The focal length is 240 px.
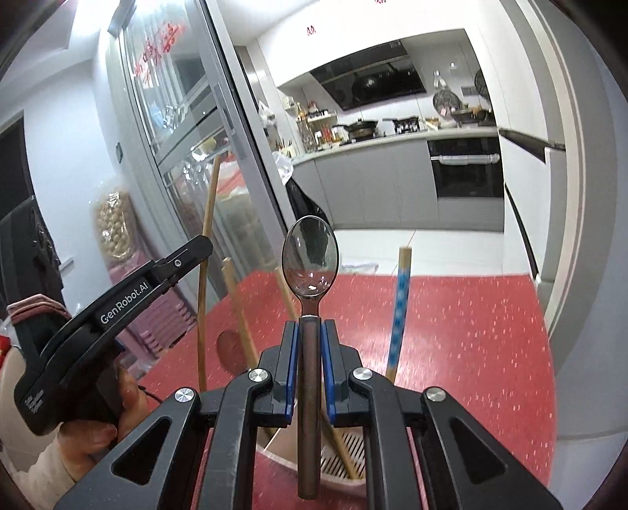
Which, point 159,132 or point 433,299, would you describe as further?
point 159,132

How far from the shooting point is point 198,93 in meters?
0.50

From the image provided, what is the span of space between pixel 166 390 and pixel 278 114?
2454 millimetres

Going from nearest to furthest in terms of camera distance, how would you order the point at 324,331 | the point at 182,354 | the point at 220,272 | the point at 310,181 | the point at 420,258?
1. the point at 324,331
2. the point at 182,354
3. the point at 220,272
4. the point at 420,258
5. the point at 310,181

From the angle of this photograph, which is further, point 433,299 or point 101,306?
point 433,299

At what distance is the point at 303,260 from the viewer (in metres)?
0.14

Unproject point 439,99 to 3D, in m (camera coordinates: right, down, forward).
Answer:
(1.088, -1.409, 1.423)

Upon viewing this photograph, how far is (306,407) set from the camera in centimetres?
9.4

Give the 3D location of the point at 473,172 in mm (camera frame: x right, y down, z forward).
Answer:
(1138, -662, 1288)

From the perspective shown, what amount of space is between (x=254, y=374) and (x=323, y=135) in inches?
99.05

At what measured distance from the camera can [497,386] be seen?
0.21 metres

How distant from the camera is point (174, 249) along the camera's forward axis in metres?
1.07

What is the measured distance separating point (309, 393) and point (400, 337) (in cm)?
7.2

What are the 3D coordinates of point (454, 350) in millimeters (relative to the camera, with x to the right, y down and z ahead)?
(211, 119, 290)

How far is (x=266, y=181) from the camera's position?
1.826 feet

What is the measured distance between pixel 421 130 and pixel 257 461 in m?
2.12

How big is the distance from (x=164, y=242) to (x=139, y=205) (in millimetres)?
325

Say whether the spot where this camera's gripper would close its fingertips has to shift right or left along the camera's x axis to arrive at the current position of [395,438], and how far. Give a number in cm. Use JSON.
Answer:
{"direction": "right", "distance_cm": 2.2}

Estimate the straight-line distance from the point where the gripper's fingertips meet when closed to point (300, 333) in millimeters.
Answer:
16

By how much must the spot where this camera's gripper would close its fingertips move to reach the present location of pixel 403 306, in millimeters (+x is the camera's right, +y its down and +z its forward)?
(56, -13, 7)

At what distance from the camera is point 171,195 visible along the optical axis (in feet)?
3.07

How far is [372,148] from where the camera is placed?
1662mm

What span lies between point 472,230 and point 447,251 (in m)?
0.36

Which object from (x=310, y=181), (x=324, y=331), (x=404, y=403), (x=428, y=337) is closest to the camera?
(x=404, y=403)

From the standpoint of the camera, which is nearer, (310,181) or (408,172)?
(408,172)

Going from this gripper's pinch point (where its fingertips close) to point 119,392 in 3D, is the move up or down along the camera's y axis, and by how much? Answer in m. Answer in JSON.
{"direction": "down", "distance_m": 0.034}

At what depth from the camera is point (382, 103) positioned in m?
1.75
